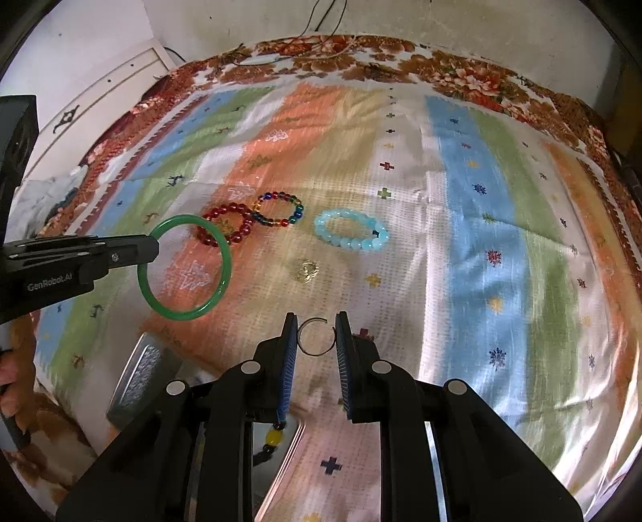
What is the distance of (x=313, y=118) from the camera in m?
0.41

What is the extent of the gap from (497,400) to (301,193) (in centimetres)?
32.3

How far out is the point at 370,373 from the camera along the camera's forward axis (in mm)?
74

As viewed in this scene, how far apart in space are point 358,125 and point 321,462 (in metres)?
0.47

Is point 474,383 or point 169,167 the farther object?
point 169,167

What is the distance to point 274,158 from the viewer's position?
35.2cm

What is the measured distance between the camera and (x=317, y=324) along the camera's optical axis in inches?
8.62

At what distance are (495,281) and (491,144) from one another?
0.32 meters

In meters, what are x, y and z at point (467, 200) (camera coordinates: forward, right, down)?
(0.277, 0.195, -0.083)

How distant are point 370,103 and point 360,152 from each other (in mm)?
199

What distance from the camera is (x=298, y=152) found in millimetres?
352

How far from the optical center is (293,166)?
0.33 m

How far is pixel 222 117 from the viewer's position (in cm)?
46.0

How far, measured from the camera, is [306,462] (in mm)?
149

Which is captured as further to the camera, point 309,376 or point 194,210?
point 194,210

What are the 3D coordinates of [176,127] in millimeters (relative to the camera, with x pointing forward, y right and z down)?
(479, -364, -344)

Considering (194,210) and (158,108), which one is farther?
(158,108)

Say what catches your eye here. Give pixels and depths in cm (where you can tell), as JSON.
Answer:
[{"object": "striped cloth", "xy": [481, 225], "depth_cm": 25.8}, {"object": "bangle", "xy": [188, 315]}, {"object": "thin silver wire hoop", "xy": [315, 353]}, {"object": "silver metal case", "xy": [136, 378], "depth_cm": 14.2}]
